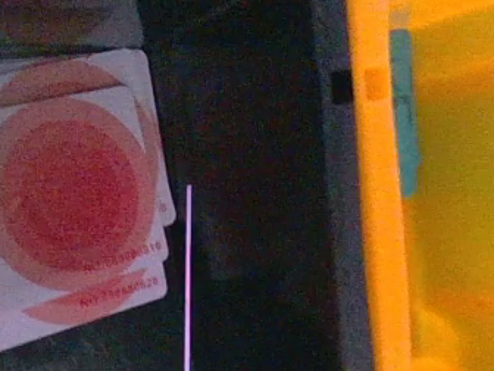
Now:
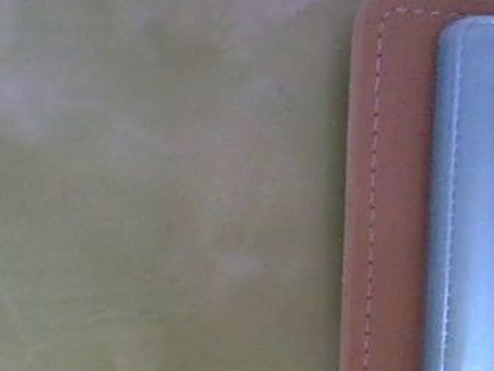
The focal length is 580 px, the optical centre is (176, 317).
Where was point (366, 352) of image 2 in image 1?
out of view
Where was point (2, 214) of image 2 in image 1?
out of view
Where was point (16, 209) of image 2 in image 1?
out of view
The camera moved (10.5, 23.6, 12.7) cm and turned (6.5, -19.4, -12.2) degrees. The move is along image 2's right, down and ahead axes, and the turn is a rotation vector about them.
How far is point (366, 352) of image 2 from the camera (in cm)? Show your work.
Match in image 1: out of view, so can't triangulate
Estimated depth ≈ 9.7 cm
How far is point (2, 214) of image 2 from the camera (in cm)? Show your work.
Match in image 1: out of view, so can't triangulate
Estimated depth ≈ 9.0 cm
